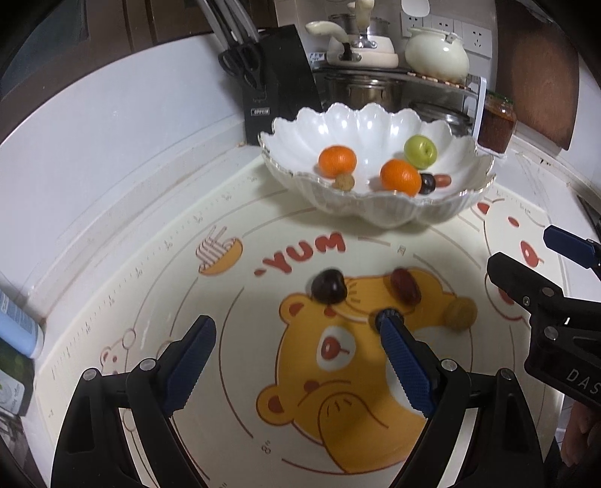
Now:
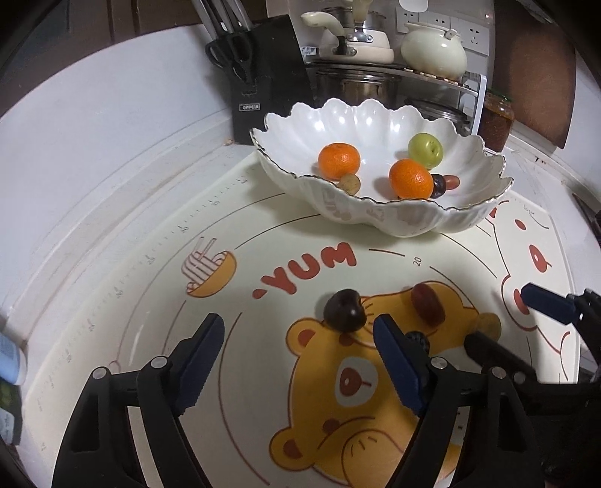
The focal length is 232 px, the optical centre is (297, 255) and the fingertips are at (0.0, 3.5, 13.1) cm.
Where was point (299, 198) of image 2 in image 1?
[297, 193]
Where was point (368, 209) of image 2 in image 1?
[350, 202]
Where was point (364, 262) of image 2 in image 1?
[352, 248]
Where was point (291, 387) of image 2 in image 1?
[279, 350]
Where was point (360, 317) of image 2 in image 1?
[341, 292]
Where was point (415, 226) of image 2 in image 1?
[392, 217]
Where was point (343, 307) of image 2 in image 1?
[327, 283]
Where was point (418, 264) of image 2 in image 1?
[402, 253]
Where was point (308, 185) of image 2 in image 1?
[300, 182]
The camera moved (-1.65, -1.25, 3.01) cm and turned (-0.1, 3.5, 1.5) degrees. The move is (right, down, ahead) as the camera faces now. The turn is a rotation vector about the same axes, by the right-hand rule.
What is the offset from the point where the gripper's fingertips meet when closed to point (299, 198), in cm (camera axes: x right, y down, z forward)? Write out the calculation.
Same point in image 1: (297, 193)
Lens distortion: small
Without the rotation = (297, 193) rotated by (0.1, -3.5, -1.5) degrees = (281, 193)
Parallax in x = 281 - 299 = -18 px
Pixels from centre = 281 - 297 = -16 px
Depth = (focal length * move right - pixels from centre * move ahead) / parallax = (232 * (-1.65) - (-16) * 3.01) / (-18) = (-382.8 - (-48.16)) / (-18) = -334.64 / (-18) = 18.6 cm
Right of the camera = (x - centre x) * depth / focal length = (299 - 297) * 18.6 / 232 = 0.2 cm
Down from the camera = (y - centre y) * depth / focal length = (198 - 255) * 18.6 / 232 = -4.6 cm
From the fingertips = (right, down, depth) - fingertips = (0.2, -4.6, 18.6) - (0.0, 3.5, 13.1) = (0.2, -8.1, 5.5) cm
Between the fingers? no
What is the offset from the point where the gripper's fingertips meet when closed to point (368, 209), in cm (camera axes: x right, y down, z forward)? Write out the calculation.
Same point in image 1: (350, 202)
Lens distortion: small
Without the rotation = (350, 202) rotated by (0.1, -3.5, -1.5) degrees = (334, 201)
Parallax in x = 334 - 368 = -34 px
Pixels from centre = 334 - 297 = 37 px
Depth = (focal length * move right - pixels from centre * move ahead) / parallax = (232 * (-1.65) - 37 * 3.01) / (-34) = (-382.8 - 111.37) / (-34) = -494.17 / (-34) = 14.5 cm
Right of the camera: about 4.7 cm
Down from the camera: about -3.0 cm
From the fingertips = (right, down, depth) - fingertips = (4.7, -3.0, 14.5) - (0.0, 3.5, 13.1) = (4.7, -6.5, 1.4) cm
Between the fingers? no
